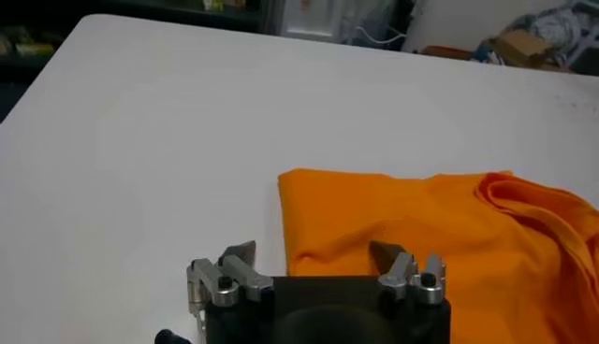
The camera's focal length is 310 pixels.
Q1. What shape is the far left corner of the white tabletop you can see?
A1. It is a rounded corner.

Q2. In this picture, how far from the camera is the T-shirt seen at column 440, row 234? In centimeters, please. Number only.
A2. 24.4

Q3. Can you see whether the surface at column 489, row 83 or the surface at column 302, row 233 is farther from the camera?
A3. surface at column 489, row 83

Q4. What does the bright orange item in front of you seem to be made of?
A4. Soft fabric

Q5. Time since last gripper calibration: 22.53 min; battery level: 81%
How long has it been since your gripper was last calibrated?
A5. 22.53 min

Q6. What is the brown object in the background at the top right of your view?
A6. A cardboard box

